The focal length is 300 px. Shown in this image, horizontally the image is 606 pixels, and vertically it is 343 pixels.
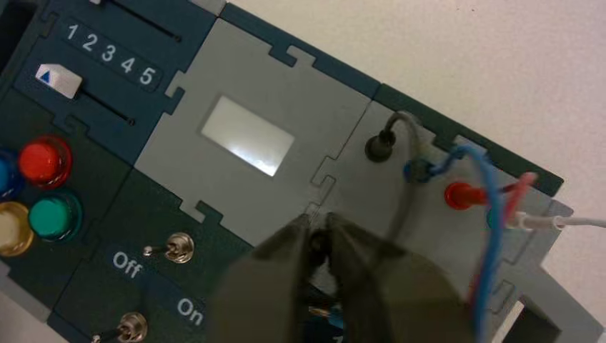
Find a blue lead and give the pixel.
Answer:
(492, 235)

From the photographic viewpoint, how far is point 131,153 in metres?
0.18

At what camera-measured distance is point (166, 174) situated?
172mm

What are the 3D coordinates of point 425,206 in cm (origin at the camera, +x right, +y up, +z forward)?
(6.3, -1.6, 15.1)

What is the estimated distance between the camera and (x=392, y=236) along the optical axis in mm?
153

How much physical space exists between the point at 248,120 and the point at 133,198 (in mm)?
81

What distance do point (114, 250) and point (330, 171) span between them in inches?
5.22

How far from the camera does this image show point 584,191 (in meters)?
0.22

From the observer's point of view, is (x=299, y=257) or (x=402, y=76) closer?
(x=299, y=257)

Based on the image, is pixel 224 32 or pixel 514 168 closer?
pixel 514 168

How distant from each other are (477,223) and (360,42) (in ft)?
0.55

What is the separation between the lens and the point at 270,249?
0.317 feet

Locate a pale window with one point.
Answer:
(249, 136)

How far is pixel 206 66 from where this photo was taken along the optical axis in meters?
0.17

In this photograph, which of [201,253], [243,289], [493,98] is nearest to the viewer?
[243,289]

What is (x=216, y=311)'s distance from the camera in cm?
6.9

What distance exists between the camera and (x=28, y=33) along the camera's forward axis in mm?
189

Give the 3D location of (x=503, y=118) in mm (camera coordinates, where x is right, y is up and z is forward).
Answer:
(156, 41, 229)

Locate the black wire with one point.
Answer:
[409,123]
